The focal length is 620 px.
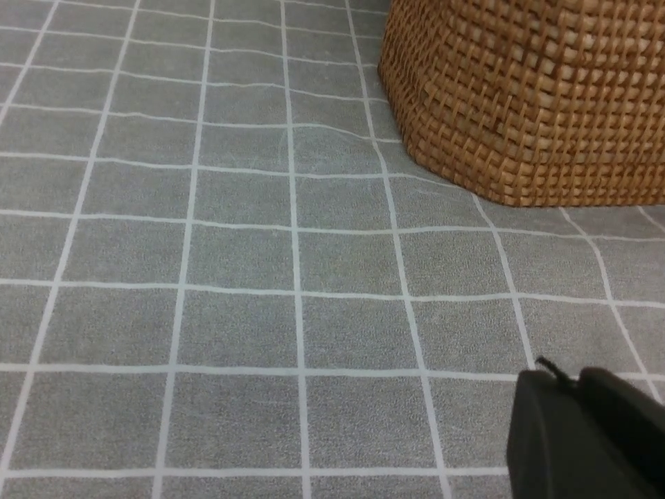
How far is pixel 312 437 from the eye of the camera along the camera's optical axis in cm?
21.8

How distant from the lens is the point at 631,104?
29.8 centimetres

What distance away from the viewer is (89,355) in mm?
225

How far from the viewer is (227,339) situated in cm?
24.1

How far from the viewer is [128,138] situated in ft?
1.050

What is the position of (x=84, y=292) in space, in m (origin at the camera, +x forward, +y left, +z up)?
(0.245, 0.098, -0.017)

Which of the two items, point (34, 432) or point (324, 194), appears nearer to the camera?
point (34, 432)

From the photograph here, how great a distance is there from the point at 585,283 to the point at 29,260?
0.811 ft

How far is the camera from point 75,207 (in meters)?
0.278

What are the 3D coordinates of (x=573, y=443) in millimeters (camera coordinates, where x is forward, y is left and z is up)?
(87, -33, -27)

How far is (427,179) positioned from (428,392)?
0.134 m

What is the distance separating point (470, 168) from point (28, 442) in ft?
0.766

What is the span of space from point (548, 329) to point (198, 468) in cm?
15.9

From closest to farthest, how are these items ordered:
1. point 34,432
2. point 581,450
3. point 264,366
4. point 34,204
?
point 581,450, point 34,432, point 264,366, point 34,204

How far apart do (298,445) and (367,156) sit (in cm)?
17.8

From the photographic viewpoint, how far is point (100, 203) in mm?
283

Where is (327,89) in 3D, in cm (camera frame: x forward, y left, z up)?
(38.9, 0.3, 9.9)

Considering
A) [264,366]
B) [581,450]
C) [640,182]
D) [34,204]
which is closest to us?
[581,450]

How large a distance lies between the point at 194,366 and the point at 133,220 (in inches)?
3.29

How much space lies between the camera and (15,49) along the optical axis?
362mm

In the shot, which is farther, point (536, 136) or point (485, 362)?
point (536, 136)

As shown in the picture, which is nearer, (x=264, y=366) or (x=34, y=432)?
(x=34, y=432)

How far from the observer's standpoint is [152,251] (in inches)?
10.53
